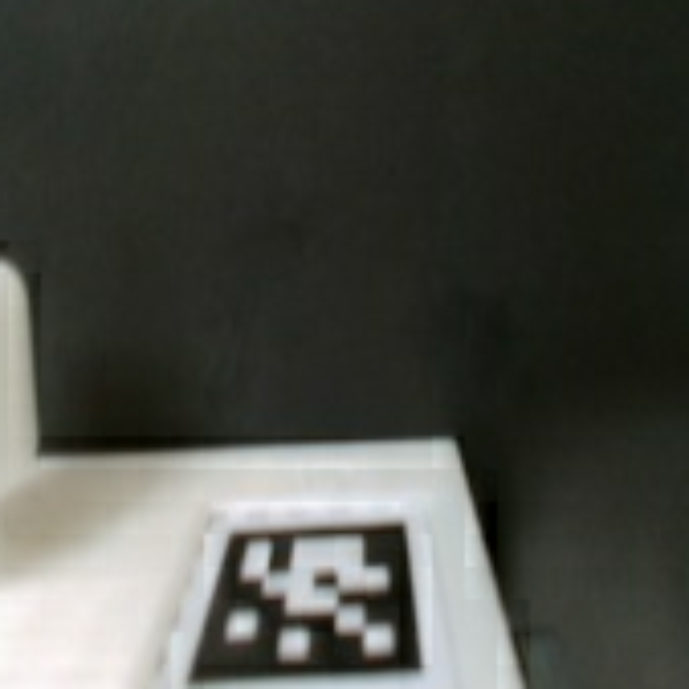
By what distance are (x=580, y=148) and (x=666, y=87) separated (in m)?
0.012

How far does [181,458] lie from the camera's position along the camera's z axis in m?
0.092

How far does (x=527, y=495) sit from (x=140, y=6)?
65 mm

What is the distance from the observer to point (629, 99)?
0.273 feet

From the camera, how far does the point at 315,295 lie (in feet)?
0.292

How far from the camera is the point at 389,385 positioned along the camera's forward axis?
0.090 meters

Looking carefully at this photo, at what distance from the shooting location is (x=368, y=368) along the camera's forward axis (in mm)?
90

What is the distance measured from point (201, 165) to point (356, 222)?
2.1 centimetres

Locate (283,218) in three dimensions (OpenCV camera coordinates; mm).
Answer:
(-8, -10, 88)

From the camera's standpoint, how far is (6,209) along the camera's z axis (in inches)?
3.51

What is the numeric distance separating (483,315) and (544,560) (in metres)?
0.023

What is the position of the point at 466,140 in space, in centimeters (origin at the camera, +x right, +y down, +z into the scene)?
(1.6, -1.5, 8.5)

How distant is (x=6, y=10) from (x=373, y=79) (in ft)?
0.156

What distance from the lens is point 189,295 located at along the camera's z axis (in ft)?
0.294

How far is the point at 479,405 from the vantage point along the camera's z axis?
0.090m

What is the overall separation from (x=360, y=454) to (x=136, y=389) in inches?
1.26

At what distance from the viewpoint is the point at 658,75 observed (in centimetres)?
8.3

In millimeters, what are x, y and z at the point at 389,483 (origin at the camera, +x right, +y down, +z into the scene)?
(6, 10, 79)
